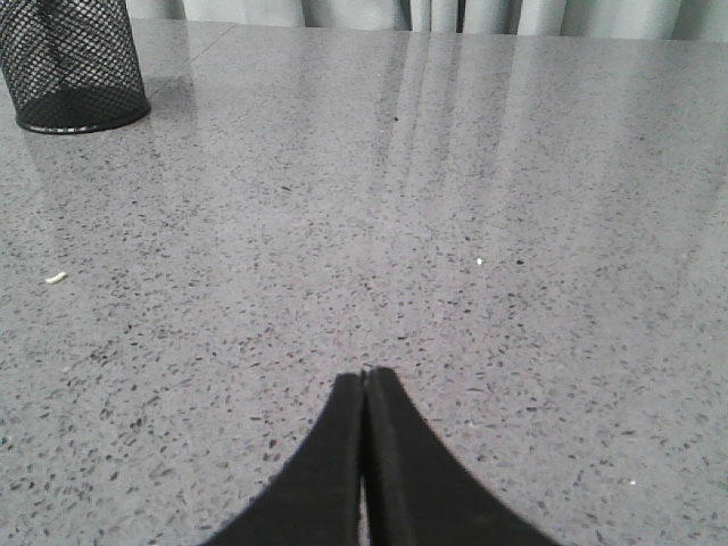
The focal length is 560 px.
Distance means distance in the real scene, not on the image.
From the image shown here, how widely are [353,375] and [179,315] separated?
0.12 meters

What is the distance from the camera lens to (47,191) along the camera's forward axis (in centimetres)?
28.4

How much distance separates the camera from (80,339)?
197 mm

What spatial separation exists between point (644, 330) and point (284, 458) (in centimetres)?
13.9

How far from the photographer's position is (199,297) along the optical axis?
0.22 metres

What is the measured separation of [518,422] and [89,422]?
5.10 inches

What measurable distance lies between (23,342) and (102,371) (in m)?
0.03

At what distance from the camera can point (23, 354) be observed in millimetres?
191

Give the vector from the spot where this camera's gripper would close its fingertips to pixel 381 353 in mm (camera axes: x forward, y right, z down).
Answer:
(78, 4, 0)

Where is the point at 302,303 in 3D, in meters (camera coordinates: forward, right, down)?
(0.216, -0.026, 0.016)

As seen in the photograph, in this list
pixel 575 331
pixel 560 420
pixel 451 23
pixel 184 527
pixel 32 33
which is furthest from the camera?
pixel 451 23

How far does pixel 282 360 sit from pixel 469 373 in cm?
6.4

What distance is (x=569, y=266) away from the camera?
0.24 metres

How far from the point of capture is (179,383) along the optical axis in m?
0.18

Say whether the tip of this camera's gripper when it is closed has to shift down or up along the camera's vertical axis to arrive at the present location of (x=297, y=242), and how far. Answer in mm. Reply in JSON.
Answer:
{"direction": "up", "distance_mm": 40}

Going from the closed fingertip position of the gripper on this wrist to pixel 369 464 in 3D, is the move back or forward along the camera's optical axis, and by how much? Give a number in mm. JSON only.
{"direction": "back", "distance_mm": 27}

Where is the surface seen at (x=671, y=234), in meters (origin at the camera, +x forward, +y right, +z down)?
(0.264, 0.143, -0.012)

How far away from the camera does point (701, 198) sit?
0.29 meters

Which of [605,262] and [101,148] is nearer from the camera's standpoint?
[605,262]

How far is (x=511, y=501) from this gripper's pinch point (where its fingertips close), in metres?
0.06

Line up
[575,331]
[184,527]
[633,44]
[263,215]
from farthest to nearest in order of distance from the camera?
[633,44], [263,215], [575,331], [184,527]

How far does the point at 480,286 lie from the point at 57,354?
0.16m

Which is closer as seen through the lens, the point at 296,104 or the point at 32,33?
the point at 32,33

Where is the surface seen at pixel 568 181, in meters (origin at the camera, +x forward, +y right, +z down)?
(0.307, 0.110, -0.044)

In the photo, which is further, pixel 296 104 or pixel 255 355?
pixel 296 104

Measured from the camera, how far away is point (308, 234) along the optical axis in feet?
0.84

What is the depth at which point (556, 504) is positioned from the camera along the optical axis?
0.15 meters
